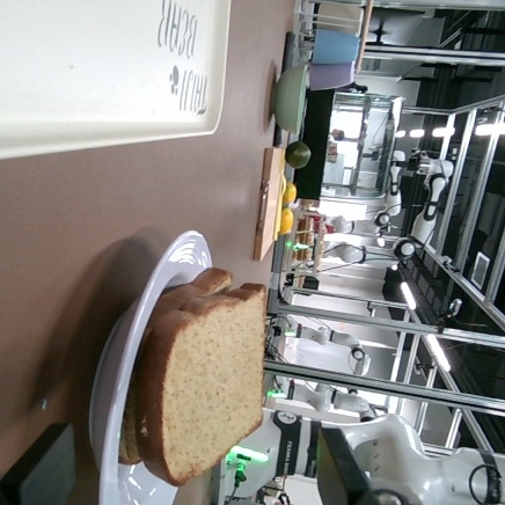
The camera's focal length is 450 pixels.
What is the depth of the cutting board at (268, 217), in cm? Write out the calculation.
Real size ≈ 23.9 cm
Opposite edges: (264, 256), (277, 148)
Apparent size = √((277 - 264)² + (256 - 148)²) = 109 px
Distance = focal length × real size / apparent size = 450 × 23.9 / 109 = 98.7 cm
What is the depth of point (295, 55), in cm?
105.8
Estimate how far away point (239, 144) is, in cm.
59.7
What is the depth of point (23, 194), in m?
0.170
